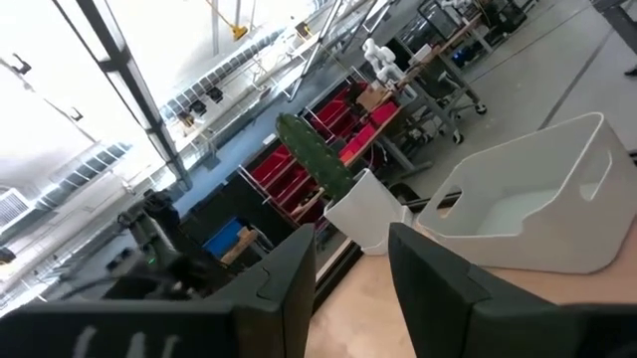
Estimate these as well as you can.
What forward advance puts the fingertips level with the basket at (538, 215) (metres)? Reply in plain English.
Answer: Measured along the approach axis, the fingertips are short of the basket at (538, 215) by 0.136 m.
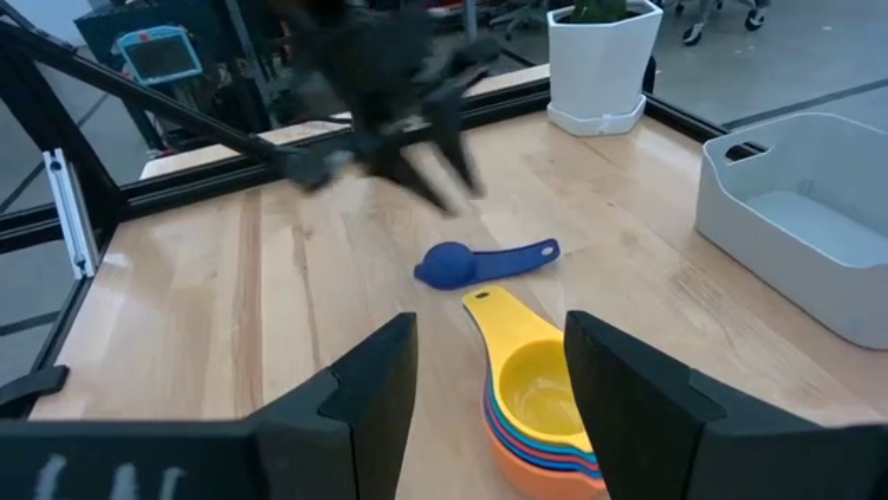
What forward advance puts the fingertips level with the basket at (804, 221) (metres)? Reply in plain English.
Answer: Measured along the approach axis, the fingertips are short of the basket at (804, 221) by 0.299 m.
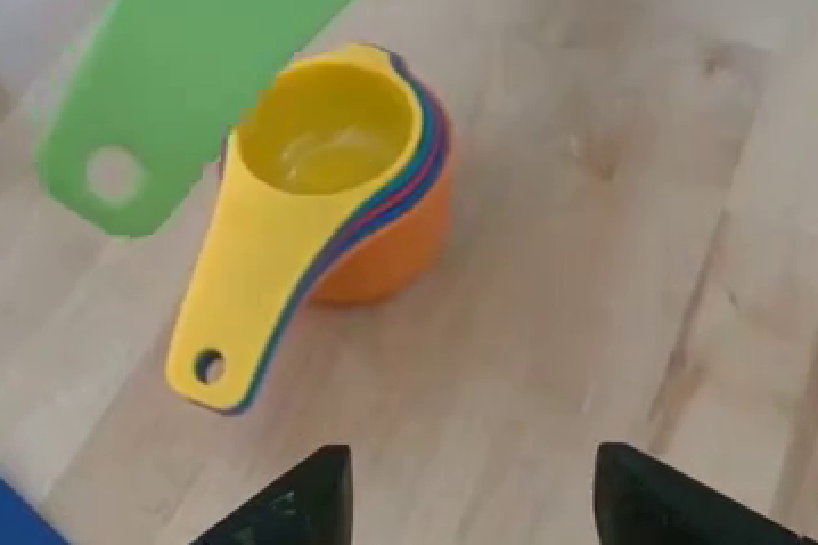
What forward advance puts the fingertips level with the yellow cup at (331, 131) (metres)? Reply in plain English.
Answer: Measured along the approach axis, the fingertips are short of the yellow cup at (331, 131) by 0.190 m.
